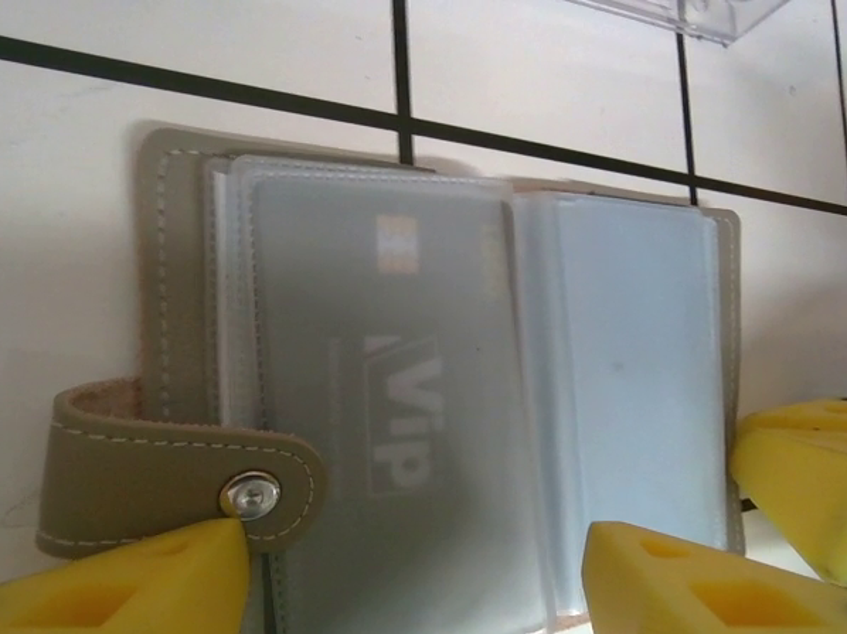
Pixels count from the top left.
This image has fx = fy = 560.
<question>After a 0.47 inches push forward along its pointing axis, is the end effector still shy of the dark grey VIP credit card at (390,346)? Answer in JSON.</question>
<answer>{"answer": true}</answer>
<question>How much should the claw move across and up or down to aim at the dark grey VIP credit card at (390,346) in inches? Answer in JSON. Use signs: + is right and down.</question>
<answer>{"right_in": -0.2, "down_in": -1.0}</answer>
